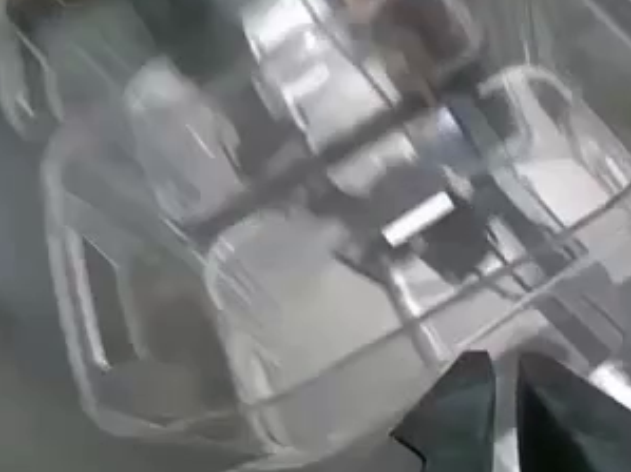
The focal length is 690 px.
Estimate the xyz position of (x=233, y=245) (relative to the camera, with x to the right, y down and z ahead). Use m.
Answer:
(-0.044, 0.006, 0.403)

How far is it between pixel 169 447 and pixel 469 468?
31.5 centimetres

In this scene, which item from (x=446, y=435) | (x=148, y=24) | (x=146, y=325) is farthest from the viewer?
(x=148, y=24)

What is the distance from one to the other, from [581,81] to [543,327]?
5.21 inches

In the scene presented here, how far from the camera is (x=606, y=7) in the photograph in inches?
10.95

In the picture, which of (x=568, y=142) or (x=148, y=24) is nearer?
(x=568, y=142)

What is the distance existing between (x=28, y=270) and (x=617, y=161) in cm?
35.9

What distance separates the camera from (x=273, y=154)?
427 mm

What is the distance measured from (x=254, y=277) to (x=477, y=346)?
0.134 meters

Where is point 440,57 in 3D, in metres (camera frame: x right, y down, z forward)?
(0.077, -0.108, 0.413)

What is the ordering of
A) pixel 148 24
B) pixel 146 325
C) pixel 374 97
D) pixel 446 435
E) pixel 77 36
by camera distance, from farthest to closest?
pixel 148 24 > pixel 77 36 > pixel 374 97 > pixel 146 325 > pixel 446 435

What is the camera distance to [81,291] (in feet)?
0.939

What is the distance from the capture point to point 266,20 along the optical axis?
497mm

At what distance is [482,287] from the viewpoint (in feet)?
1.065

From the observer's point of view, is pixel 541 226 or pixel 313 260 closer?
pixel 541 226

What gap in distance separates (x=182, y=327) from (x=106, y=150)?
0.303 ft

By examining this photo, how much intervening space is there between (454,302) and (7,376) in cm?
26.3

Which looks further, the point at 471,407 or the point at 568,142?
the point at 568,142

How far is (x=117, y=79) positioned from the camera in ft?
1.655

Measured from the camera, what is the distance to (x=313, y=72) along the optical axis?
45.1cm

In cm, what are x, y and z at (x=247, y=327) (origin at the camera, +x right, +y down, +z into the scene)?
(-3.4, 4.9, 37.1)

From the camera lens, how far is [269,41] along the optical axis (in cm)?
48.4

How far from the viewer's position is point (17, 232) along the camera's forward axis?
48.4 centimetres
